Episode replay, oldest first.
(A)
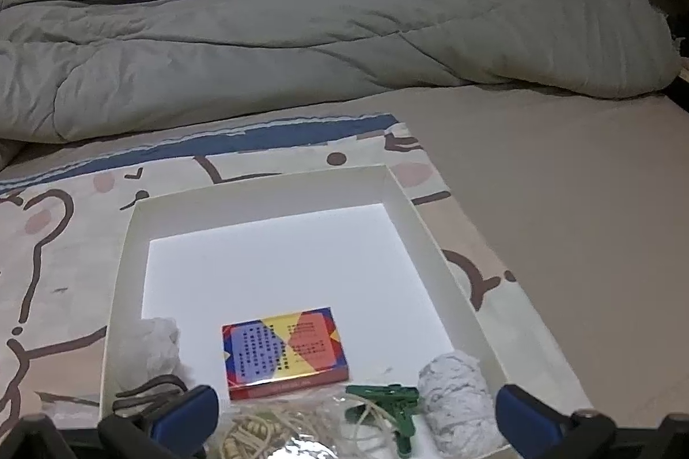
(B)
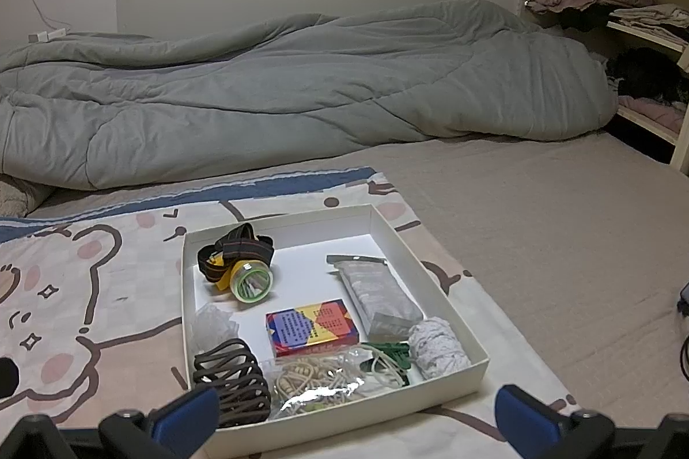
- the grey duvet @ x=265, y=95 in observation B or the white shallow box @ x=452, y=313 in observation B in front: the white shallow box
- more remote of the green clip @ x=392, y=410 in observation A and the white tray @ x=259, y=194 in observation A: the white tray
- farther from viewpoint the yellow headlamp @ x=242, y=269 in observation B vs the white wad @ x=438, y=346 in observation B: the yellow headlamp
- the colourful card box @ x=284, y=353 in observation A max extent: 90mm
